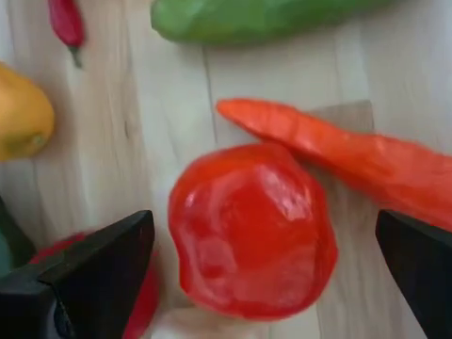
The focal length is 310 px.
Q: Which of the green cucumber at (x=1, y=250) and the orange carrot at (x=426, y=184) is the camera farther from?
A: the green cucumber
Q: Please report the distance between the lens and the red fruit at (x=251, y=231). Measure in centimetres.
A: 12.7 cm
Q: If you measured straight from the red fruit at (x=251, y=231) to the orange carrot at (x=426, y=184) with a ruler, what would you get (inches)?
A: 3.3 in
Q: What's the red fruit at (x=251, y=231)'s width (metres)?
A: 0.069 m
